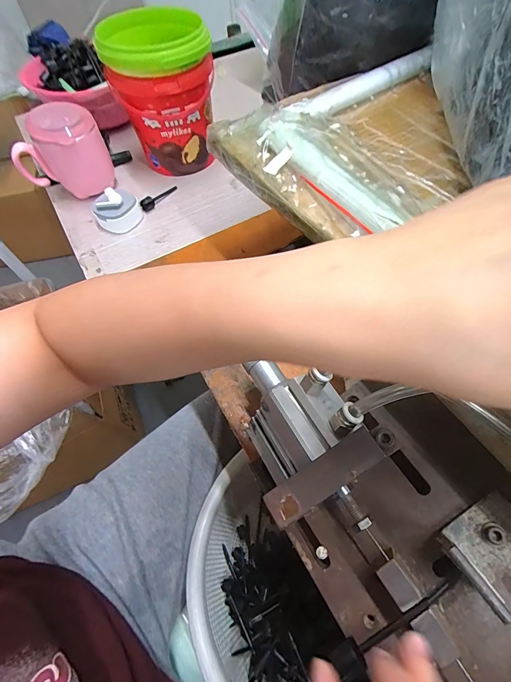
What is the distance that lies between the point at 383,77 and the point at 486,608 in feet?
1.388

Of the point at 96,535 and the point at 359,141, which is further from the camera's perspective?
the point at 96,535

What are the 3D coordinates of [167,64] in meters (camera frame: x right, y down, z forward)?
(-0.098, -0.311, 0.381)

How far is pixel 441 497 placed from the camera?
212 mm

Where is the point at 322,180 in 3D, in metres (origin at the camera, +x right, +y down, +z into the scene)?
(0.049, -0.115, 0.237)

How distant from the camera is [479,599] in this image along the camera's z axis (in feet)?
0.611

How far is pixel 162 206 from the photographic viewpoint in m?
0.480

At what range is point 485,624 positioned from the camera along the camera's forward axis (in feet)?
0.597

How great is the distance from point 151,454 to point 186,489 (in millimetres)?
65

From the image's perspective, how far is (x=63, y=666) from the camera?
0.677 feet

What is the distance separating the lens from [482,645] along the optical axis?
181 mm

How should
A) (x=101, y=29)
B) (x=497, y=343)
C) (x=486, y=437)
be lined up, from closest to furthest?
1. (x=497, y=343)
2. (x=486, y=437)
3. (x=101, y=29)

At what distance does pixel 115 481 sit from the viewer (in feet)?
1.348

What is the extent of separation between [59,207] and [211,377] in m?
0.357

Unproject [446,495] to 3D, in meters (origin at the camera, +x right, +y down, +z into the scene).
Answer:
(0.128, 0.104, 0.211)

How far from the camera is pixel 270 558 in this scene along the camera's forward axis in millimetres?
471

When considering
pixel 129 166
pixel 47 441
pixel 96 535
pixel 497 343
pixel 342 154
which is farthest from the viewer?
pixel 47 441

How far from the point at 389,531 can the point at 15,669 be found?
0.747 ft

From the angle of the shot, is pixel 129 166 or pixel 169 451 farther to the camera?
pixel 129 166

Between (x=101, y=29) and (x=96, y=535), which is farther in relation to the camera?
(x=101, y=29)

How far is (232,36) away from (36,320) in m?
0.906

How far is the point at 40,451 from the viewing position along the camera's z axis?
58.3 centimetres

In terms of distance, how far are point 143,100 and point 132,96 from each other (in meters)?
0.012
